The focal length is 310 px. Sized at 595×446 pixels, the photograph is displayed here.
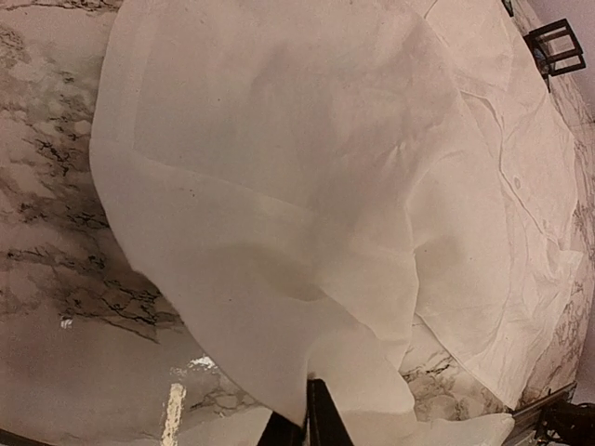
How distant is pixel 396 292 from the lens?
0.551ft

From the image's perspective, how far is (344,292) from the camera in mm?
163

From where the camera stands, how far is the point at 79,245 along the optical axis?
11.3 cm

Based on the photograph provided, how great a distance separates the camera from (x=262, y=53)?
0.479 feet

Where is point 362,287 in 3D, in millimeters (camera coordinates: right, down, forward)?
(31, 31, 164)

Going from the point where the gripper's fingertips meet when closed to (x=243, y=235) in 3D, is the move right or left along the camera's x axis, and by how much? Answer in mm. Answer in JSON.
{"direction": "left", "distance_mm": 29}

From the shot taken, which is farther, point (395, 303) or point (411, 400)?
point (411, 400)

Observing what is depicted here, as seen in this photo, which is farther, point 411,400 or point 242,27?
point 411,400

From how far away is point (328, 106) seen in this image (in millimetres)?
150

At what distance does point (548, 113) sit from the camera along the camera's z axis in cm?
33.3

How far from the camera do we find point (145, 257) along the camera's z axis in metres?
0.13

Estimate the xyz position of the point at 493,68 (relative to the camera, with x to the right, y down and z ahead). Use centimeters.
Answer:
(19.5, -16.6, 25.4)

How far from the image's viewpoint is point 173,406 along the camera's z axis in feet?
0.42

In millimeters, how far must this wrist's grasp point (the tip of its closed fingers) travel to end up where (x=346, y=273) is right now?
78

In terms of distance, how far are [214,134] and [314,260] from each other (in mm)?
80

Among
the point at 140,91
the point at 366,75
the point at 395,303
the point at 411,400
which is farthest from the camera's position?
the point at 411,400

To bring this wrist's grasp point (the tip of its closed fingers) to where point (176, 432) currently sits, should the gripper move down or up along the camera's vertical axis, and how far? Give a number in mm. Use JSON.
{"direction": "down", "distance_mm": 51}

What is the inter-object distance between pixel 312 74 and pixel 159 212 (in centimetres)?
10.1

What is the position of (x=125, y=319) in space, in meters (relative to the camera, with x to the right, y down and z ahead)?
(-0.080, 0.040, 0.122)

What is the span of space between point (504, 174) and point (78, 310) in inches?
13.40

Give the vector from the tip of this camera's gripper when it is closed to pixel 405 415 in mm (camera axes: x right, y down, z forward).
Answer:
(77, 89, 109)

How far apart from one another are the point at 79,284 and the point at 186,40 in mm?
126

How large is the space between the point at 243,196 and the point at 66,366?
0.392 feet

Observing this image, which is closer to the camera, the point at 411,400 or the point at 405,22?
the point at 405,22

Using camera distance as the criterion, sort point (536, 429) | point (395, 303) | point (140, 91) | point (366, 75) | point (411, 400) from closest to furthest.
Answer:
1. point (140, 91)
2. point (366, 75)
3. point (395, 303)
4. point (411, 400)
5. point (536, 429)

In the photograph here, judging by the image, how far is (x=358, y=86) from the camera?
0.15 metres

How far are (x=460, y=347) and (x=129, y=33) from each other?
0.31 metres
